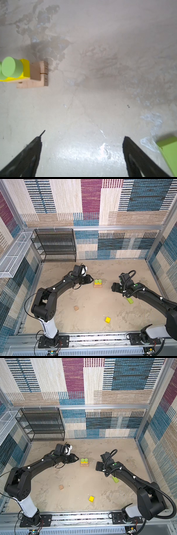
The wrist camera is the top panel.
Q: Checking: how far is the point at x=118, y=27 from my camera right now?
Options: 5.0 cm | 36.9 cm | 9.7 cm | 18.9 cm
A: 18.9 cm
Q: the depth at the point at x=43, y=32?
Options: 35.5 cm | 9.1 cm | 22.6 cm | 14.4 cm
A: 22.6 cm
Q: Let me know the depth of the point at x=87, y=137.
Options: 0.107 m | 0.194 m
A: 0.194 m
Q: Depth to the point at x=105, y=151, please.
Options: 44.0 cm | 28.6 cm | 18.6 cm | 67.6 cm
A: 18.6 cm
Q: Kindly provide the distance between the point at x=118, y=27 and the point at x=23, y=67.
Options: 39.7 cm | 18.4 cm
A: 18.4 cm
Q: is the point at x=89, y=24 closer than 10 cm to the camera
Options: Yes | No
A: No
